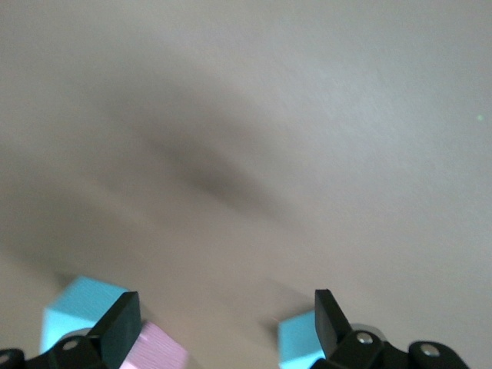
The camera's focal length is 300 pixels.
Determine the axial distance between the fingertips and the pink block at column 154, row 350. Approx. 14.3 cm.
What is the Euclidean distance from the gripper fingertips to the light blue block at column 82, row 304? Approx. 20.8 cm.
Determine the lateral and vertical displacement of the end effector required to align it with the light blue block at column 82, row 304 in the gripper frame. Left: 15.2 cm; down: 7.2 cm.
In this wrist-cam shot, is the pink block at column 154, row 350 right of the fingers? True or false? False.
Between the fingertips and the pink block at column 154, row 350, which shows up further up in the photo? The fingertips.
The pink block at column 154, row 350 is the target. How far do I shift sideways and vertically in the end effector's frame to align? Left: 8.9 cm; down: 13.6 cm.
